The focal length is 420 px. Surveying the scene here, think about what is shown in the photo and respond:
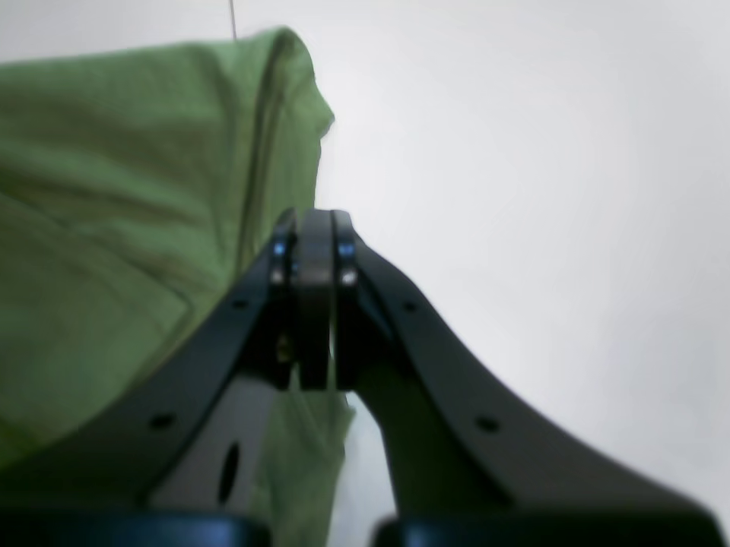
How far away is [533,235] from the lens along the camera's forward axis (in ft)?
0.686

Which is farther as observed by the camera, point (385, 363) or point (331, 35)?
point (331, 35)

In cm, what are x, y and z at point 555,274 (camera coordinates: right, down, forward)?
(9.1, 0.1, 21.2)

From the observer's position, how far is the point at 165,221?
182 mm

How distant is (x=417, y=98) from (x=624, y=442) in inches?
7.91

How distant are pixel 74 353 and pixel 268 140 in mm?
137

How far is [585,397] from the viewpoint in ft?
0.721

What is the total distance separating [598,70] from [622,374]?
0.484ft

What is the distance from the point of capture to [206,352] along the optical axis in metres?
0.068

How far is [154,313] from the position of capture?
18.6cm

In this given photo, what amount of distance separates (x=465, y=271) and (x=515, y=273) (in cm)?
2.5

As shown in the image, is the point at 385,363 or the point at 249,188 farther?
the point at 249,188

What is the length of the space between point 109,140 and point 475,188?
0.170 metres

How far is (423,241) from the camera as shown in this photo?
203mm

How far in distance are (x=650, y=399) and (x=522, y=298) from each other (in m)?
0.086

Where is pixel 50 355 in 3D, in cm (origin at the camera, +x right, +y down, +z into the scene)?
(-15.1, 3.9, 18.5)

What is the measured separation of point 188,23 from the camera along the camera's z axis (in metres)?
0.181

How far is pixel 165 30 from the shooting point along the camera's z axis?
180 mm

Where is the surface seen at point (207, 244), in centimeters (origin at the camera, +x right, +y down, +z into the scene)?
(-7.2, -1.3, 18.5)

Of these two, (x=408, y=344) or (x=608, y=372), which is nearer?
(x=408, y=344)

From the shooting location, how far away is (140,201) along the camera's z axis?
0.591 feet
